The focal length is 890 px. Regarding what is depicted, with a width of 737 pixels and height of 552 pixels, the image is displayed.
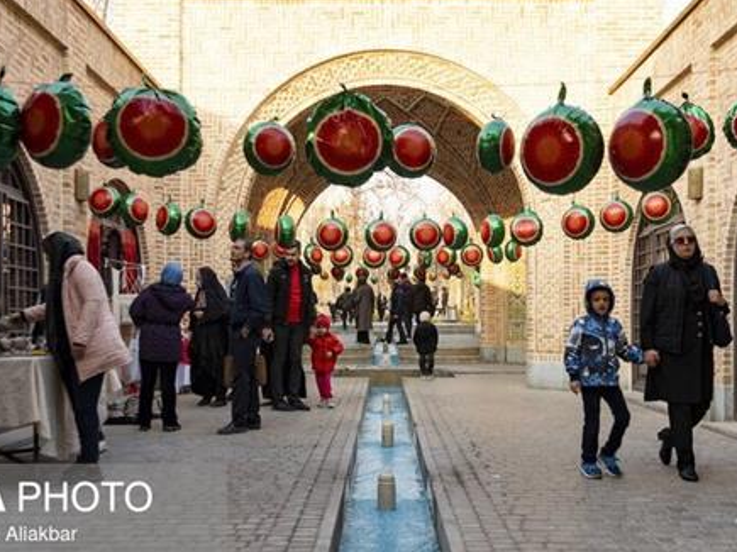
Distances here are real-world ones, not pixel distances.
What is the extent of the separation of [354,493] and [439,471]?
2.25ft

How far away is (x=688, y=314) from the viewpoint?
642 cm

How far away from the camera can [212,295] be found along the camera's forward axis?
10403 millimetres

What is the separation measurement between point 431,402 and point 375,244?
369 centimetres

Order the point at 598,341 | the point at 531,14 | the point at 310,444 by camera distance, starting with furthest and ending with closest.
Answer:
the point at 531,14 > the point at 310,444 > the point at 598,341

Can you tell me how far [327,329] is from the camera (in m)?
12.4

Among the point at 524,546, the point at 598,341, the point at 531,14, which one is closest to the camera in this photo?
the point at 524,546

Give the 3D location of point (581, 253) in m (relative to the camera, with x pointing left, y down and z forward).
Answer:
(-3.39, -0.36, 14.04)

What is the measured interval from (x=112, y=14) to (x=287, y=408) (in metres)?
7.98

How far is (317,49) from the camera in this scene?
14719mm

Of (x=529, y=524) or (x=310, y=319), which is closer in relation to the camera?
(x=529, y=524)

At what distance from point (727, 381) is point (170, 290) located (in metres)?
6.00

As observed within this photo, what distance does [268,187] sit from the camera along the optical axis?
20807mm

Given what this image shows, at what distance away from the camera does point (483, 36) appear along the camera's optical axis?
14.5m

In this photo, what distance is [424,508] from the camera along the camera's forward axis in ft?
20.7

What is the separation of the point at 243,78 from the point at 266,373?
232 inches

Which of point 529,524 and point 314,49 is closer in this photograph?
point 529,524

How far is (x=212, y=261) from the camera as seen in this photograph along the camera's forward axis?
49.9ft

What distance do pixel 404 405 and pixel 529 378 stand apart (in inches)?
107

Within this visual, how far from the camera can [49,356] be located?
20.6ft

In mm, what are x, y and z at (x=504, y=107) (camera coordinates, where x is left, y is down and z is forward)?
(-2218, -2754, 14570)

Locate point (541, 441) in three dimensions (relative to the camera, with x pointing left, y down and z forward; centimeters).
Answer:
(-165, 158, 843)

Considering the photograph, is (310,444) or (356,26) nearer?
(310,444)
